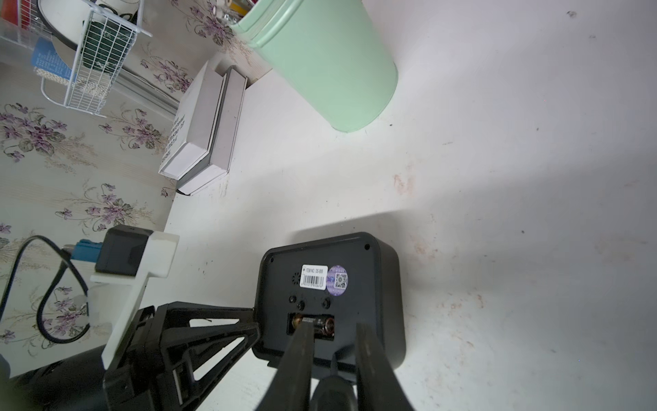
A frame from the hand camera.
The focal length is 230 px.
Distance from camera: which is greater, the spot at pixel column 249, row 283 or the spot at pixel column 90, row 207?
=> the spot at pixel column 90, row 207
Depth comparison between the spot at pixel column 69, row 19 and the spot at pixel column 517, row 301: which is farther?
=> the spot at pixel column 69, row 19
Distance from camera to the spot at pixel column 384, row 157 minus distance to the spot at pixel column 572, row 170: what is it?
=> 9.6 cm
Need depth of the spot at pixel column 69, row 317 from the camera.
=> 50.3 cm
Give an estimate of the distance between the spot at pixel column 517, row 301 and the spot at pixel column 249, row 283.
=> 29.8 cm
How far apart, point to point, are the spot at pixel column 90, row 207 and the spot at pixel column 69, row 19?
=> 40.9 cm
